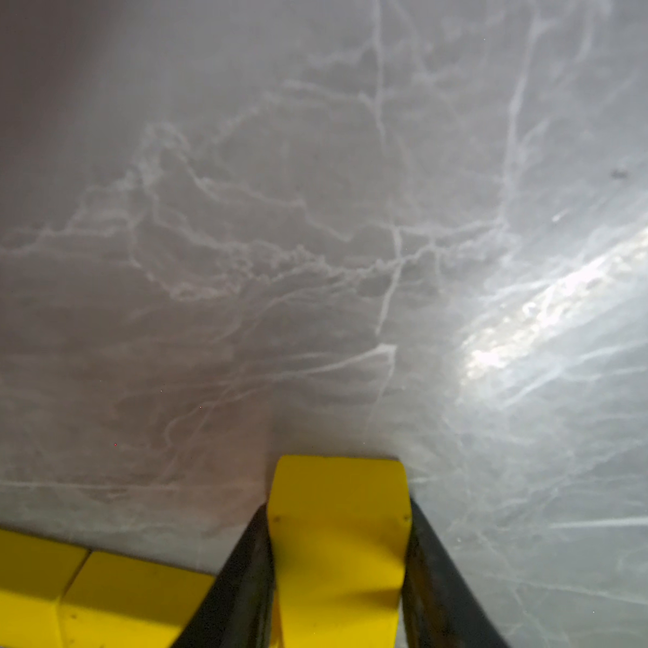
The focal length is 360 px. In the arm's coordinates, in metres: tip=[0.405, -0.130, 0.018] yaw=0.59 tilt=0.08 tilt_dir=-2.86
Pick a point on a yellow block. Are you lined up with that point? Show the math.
Yellow block: pixel (338, 503)
Going straight down, the gripper lands at: (340, 524)
Offset right in the picture ≈ 0.000 m
Offset up in the picture ≈ 0.018 m
Picture right, in the arm's axes = (cos(yaw), sin(yaw)) = (cos(0.59), sin(0.59)) = (0.831, 0.556)
Picture up, in the arm's axes = (-sin(yaw), cos(yaw)) = (-0.556, 0.831)
Move = offset right × picture right + offset up × picture up = 0.000 × (0.831, 0.556) + 0.018 × (-0.556, 0.831) = (-0.010, 0.015) m
Target = tip + move = (0.405, -0.130) + (-0.010, 0.015) = (0.395, -0.115) m
Distance to move = √((-0.010)² + 0.015²) = 0.018 m
Lined up (within 0.02 m)? 0.018 < 0.02, so yes
